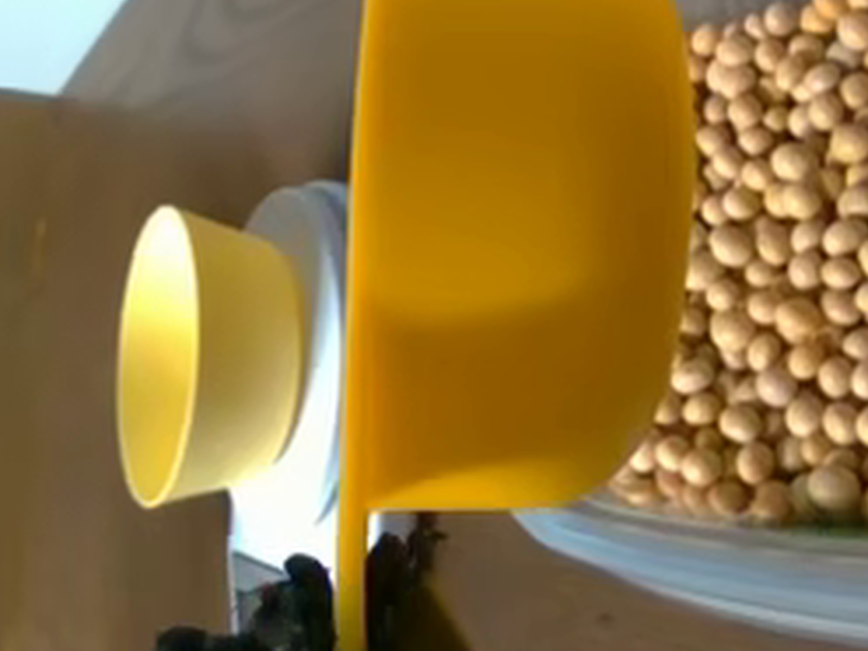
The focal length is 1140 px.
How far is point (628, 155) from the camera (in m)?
0.096
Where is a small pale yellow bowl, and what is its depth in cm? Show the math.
Location: (211, 299)
Edge pixels: (211, 222), (211, 491)
Span in the image = 491 - 222 = 269 px
Real span ≈ 10.0 cm
Distance from the camera = focal length * real span / span in the image = 1140 * 10.0 / 269 = 42.4 cm
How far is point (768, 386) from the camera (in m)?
0.195
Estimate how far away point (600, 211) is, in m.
0.094
